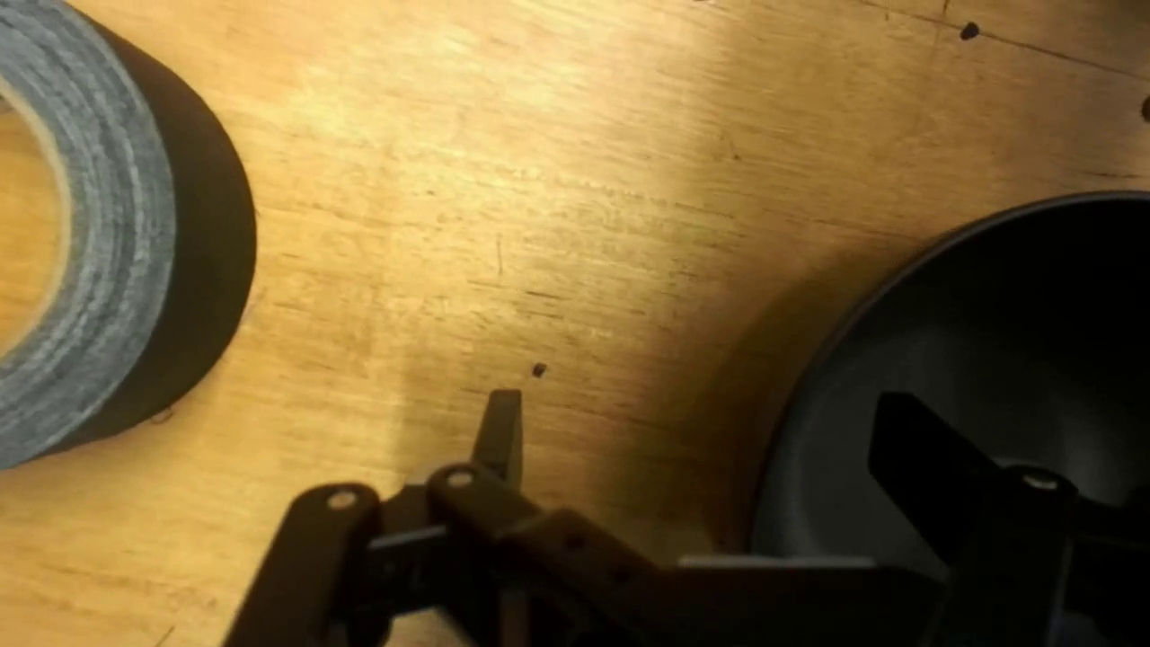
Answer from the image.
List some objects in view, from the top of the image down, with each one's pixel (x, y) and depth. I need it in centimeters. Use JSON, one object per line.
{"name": "black tape roll", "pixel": [153, 284], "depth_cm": 15.8}
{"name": "black bowl", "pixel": [1026, 329], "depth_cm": 21.2}

